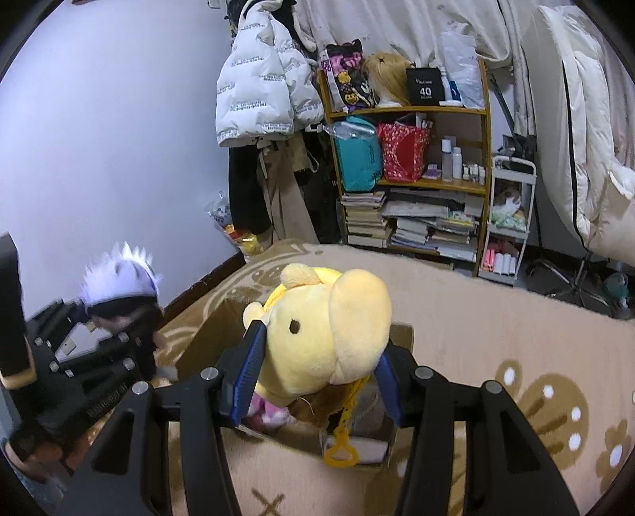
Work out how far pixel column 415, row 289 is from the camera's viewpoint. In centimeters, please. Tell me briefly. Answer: It's roughly 43.5 cm from the lens.
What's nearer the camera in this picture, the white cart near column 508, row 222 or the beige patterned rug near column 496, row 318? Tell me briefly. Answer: It's the beige patterned rug.
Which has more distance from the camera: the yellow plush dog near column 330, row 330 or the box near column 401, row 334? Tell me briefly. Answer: The box.
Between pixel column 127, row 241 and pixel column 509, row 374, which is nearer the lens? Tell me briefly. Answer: Pixel column 509, row 374 is nearer.
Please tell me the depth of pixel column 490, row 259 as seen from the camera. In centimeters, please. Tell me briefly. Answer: The camera is 92.1 cm from pixel column 490, row 259.
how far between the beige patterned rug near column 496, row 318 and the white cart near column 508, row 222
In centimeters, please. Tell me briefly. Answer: My estimate is 67.0 cm.
